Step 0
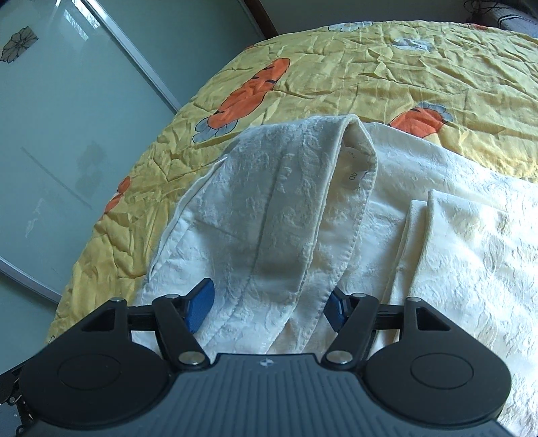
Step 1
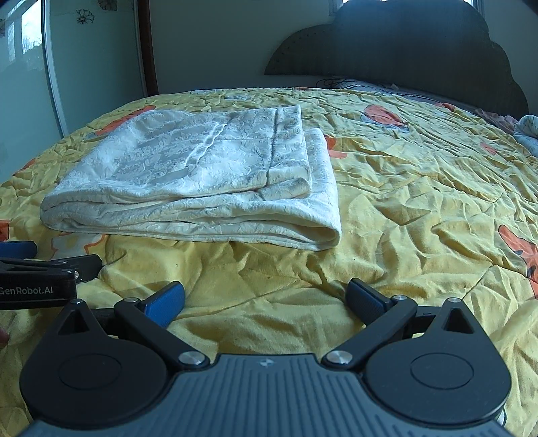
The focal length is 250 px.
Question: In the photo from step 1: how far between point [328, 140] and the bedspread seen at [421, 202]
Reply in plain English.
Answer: 15.8 centimeters

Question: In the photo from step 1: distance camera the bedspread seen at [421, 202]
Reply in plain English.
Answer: Looks like 20.7 centimeters.

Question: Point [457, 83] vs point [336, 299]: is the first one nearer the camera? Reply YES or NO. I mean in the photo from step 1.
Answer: NO

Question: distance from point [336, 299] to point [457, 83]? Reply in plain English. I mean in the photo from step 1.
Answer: Estimated: 180.0 centimeters.

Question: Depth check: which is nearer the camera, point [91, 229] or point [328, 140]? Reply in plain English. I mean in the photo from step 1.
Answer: I'd say point [91, 229].

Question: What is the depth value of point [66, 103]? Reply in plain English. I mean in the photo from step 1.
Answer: Its depth is about 71.5 centimeters.

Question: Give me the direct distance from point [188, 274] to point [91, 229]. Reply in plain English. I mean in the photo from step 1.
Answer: Approximately 10.7 centimeters.

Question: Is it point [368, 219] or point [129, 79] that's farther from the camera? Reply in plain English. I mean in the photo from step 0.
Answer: That would be point [129, 79].

